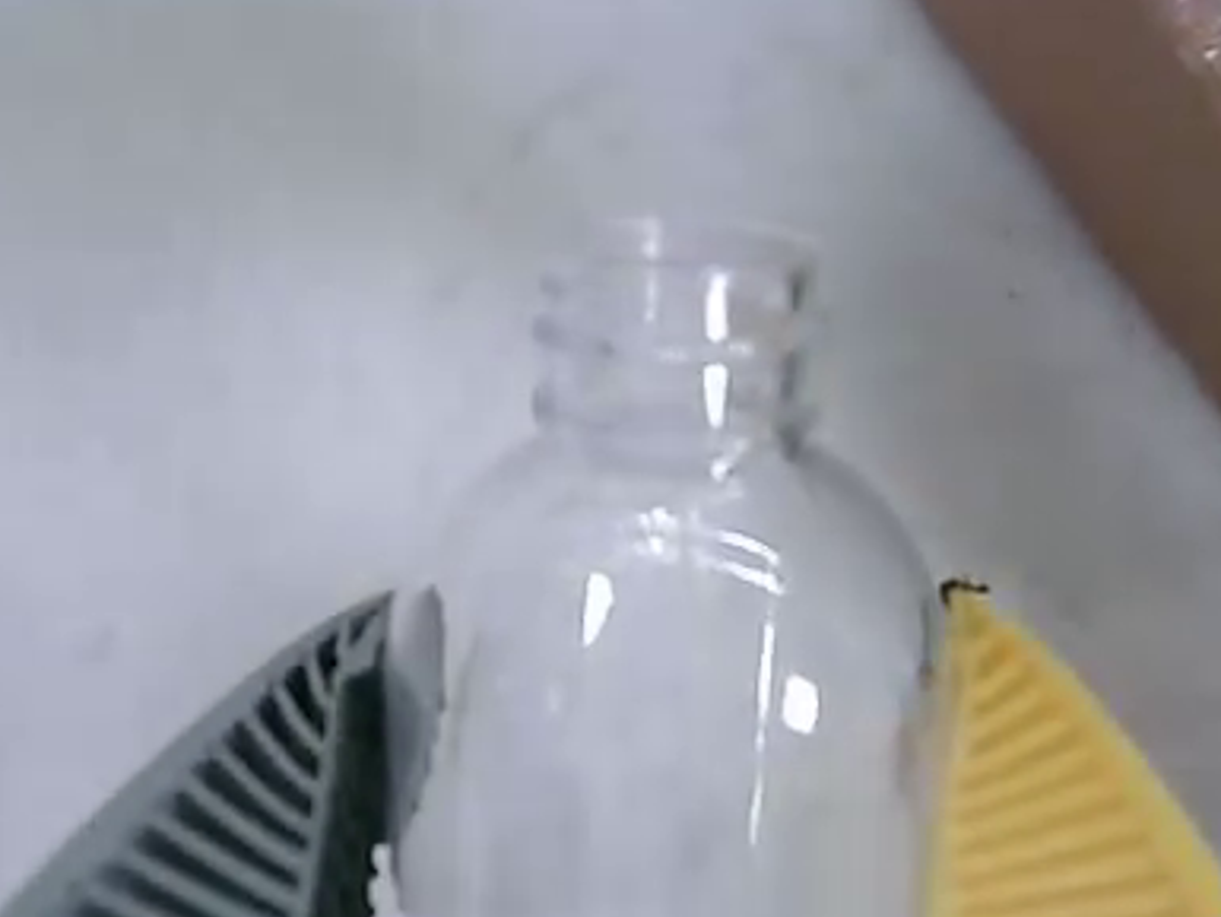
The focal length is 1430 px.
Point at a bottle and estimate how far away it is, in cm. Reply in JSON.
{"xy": [664, 890], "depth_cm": 10.6}
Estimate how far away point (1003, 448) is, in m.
0.175
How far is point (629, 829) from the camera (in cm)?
10.8
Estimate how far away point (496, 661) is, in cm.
11.4
